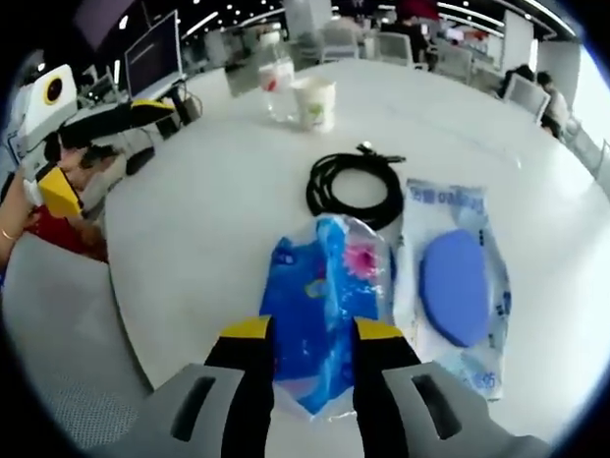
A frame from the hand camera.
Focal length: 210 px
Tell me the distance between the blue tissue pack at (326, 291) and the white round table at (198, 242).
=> Approx. 160 mm.
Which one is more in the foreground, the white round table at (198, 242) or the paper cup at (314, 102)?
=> The white round table.
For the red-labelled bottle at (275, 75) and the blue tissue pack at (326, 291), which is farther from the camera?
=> The red-labelled bottle.
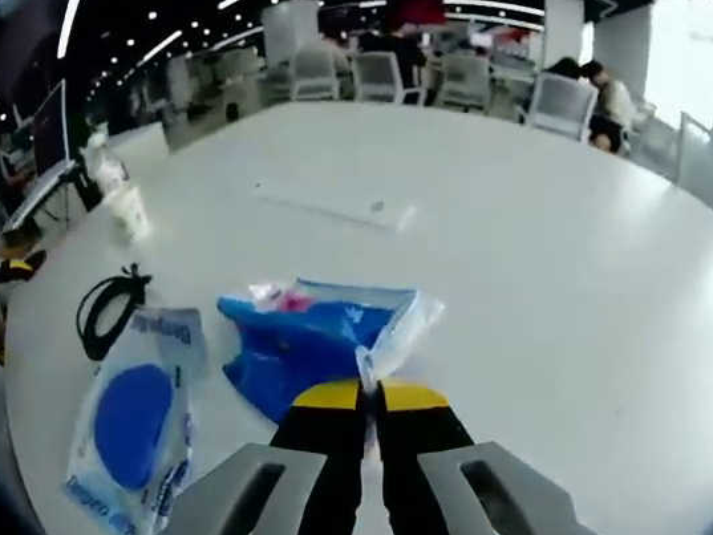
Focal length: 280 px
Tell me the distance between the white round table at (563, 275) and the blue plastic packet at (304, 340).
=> Approx. 243 mm.
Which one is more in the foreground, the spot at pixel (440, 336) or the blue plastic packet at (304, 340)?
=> The blue plastic packet at (304, 340).
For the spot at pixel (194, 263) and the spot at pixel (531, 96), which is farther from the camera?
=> The spot at pixel (531, 96).
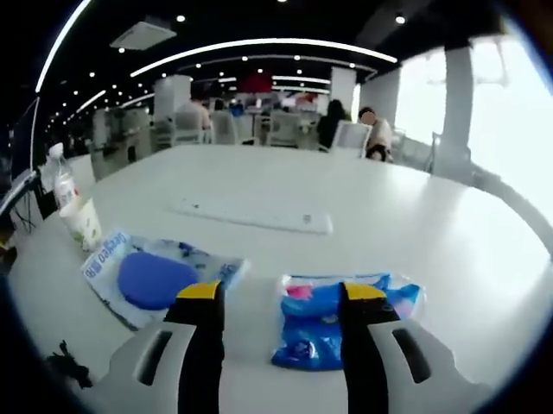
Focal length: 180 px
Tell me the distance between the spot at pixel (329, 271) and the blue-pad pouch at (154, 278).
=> Approx. 199 mm.
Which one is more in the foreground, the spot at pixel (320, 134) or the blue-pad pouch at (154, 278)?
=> The blue-pad pouch at (154, 278).
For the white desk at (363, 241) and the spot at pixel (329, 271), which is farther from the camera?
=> The white desk at (363, 241).
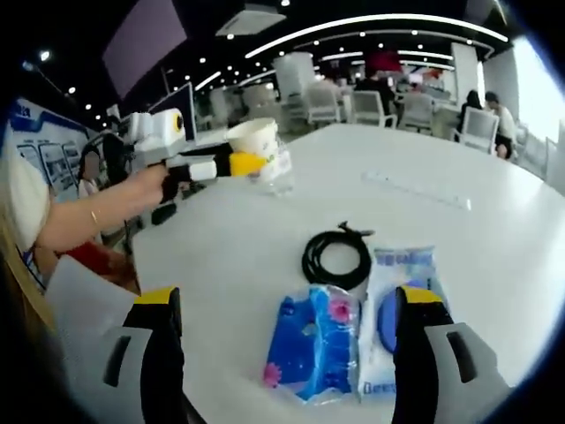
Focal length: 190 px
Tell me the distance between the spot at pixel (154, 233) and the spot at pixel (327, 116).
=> Approx. 2781 mm.
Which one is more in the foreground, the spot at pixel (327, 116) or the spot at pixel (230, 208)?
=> The spot at pixel (230, 208).
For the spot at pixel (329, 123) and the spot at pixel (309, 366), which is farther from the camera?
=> The spot at pixel (329, 123).
